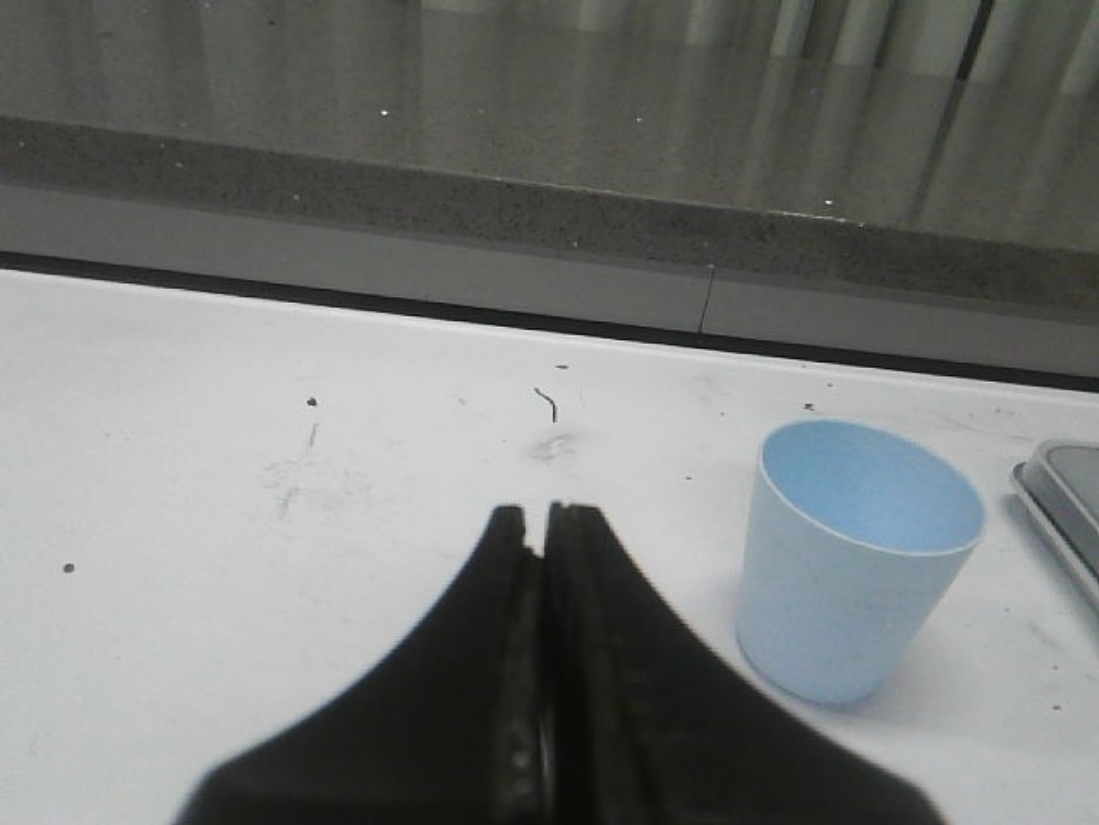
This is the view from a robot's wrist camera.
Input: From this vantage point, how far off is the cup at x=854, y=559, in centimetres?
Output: It's roughly 26.5 cm from the lens.
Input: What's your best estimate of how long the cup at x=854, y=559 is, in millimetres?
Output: Probably 102 mm.
